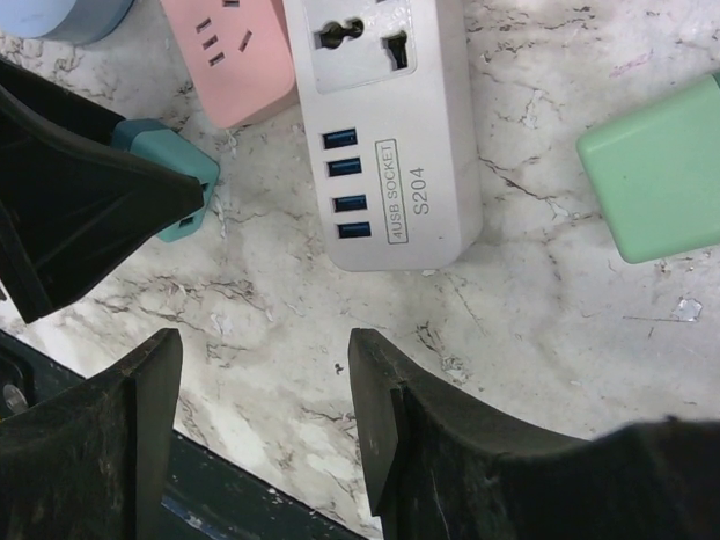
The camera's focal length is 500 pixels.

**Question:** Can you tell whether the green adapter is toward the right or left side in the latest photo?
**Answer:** Right.

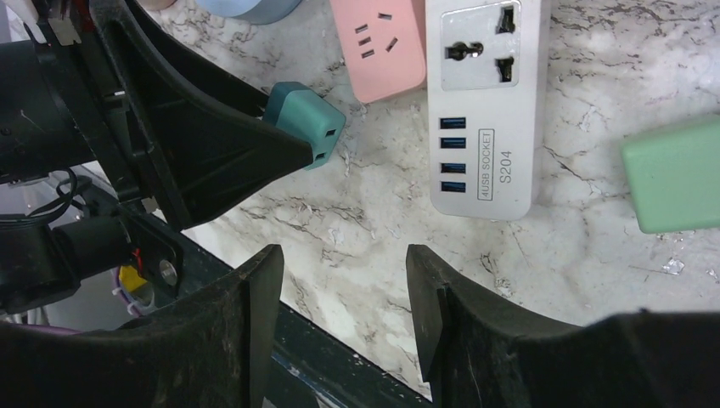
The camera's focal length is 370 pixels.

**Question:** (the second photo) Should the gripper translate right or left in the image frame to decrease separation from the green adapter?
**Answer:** Right.

